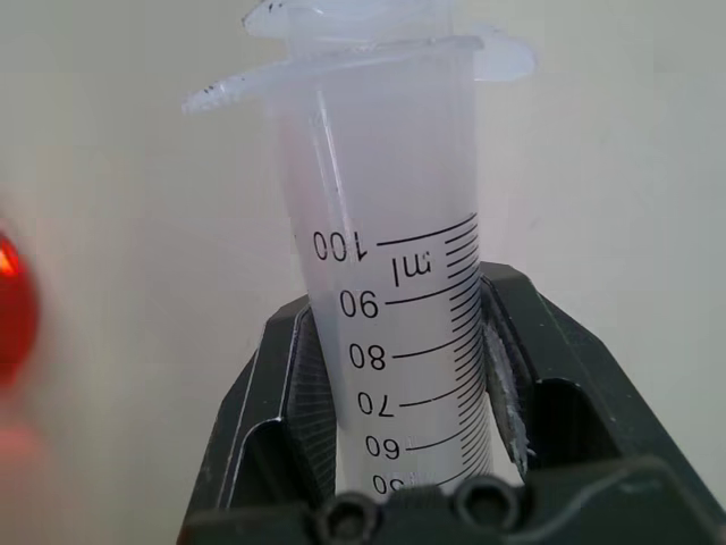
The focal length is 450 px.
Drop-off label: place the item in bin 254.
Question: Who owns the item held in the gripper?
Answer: The photo can't tell us who owns it.

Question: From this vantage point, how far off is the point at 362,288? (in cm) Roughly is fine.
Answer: About 7 centimetres

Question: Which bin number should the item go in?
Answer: Bin 254

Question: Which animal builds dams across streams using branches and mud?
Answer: The beaver

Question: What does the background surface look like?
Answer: Plain, pale and off-white

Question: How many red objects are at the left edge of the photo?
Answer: There is one red object at the left edge.

